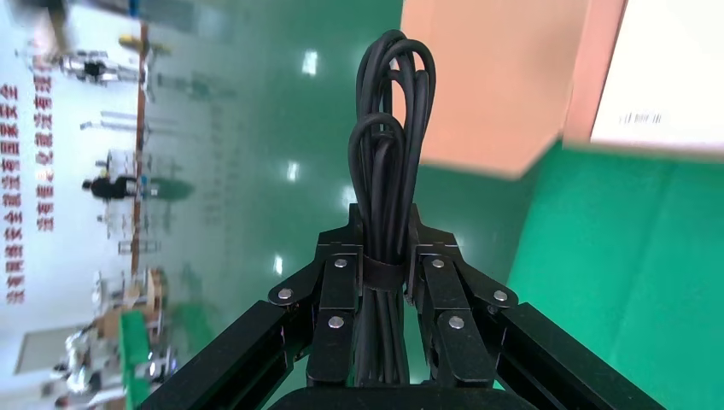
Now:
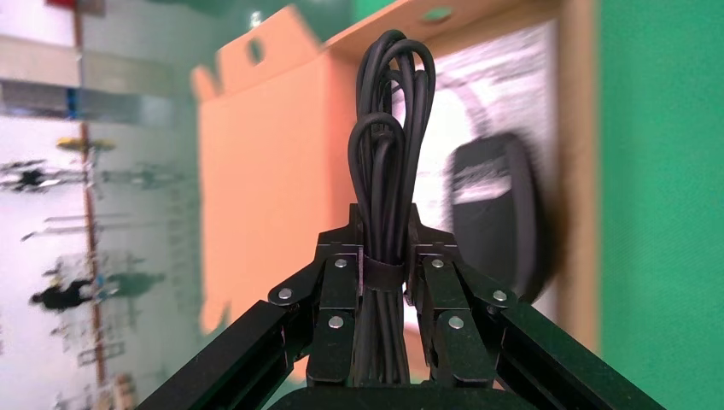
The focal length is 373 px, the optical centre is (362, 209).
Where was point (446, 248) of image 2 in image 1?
on the gripper
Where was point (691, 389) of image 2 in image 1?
out of view
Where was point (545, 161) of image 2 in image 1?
out of view
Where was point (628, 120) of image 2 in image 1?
out of view
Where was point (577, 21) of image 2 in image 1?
out of view
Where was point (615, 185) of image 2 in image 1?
out of view
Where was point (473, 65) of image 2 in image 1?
out of view
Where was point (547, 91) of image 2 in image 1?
out of view
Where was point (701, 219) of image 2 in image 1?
out of view
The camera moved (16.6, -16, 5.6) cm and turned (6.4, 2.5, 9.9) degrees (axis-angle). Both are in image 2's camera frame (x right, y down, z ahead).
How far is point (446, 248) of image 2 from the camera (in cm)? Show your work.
Same point in image 1: it moves with the camera, so can't triangulate
Depth by eye ≈ 13.4 cm
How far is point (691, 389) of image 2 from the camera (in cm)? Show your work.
Same point in image 1: out of view, so can't triangulate
Depth by eye ≈ 16.5 cm
